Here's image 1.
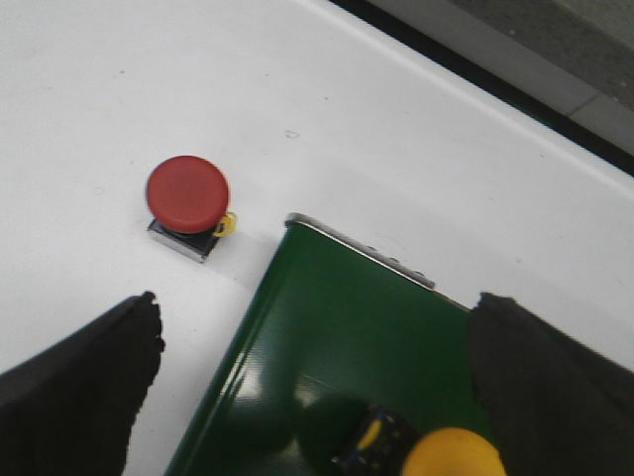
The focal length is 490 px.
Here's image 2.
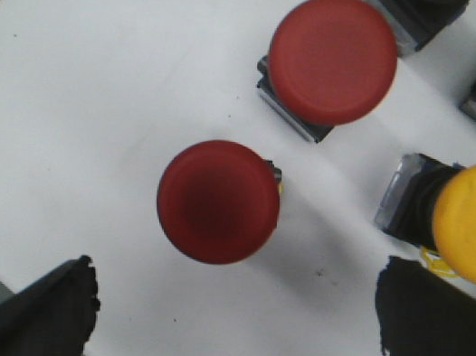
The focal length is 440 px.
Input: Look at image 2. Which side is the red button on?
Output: right
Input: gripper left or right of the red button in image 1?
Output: right
